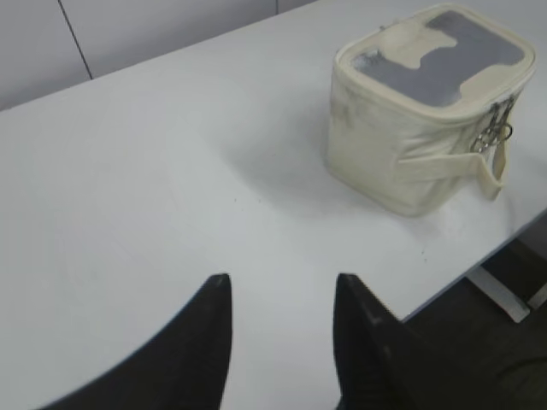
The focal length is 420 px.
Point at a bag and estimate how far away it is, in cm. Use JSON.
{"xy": [411, 128], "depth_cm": 36.7}
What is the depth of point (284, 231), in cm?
44.6
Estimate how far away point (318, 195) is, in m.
0.478
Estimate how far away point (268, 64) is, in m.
0.666
